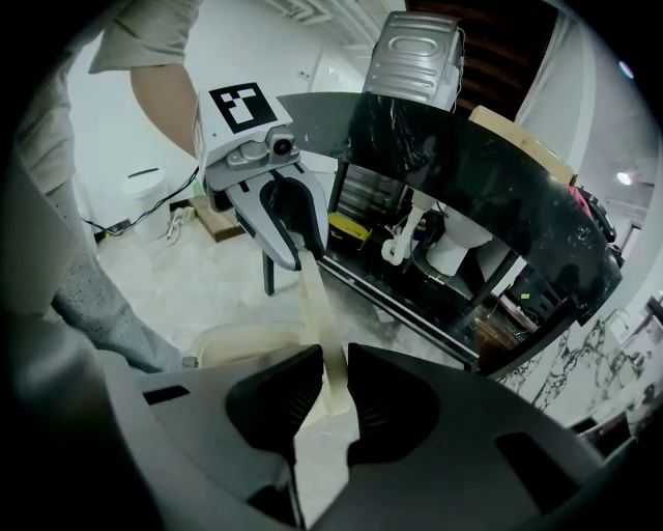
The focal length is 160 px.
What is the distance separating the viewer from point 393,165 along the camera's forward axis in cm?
25.1

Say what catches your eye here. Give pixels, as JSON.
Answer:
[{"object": "cream strip", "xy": [320, 312]}]

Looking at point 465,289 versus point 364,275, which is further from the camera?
point 465,289

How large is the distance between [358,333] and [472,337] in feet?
1.80

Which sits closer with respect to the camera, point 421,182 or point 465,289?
point 421,182

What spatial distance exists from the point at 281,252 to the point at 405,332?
986 mm

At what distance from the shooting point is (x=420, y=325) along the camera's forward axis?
1.560 ft

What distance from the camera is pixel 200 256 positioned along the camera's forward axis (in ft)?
2.92

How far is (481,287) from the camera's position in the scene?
0.61m

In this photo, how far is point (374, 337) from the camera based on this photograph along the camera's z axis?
0.82 m

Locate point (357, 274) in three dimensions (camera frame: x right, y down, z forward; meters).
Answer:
(0.083, 0.021, 0.584)

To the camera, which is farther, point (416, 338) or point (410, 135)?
point (416, 338)

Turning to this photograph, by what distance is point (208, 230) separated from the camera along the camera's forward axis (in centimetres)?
105.6

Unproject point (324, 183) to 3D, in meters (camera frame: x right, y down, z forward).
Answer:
(-0.188, -1.457, 2.461)

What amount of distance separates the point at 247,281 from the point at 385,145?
0.93 metres

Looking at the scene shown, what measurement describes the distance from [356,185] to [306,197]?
1039 millimetres

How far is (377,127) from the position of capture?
229 mm

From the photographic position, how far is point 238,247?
3.457 feet
